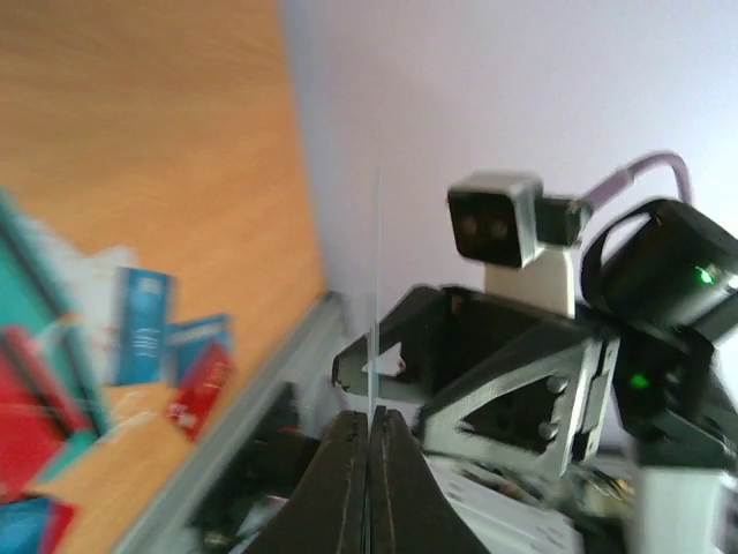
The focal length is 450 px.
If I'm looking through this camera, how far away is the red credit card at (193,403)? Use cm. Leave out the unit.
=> 39.3
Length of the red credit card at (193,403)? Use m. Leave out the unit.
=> 0.080
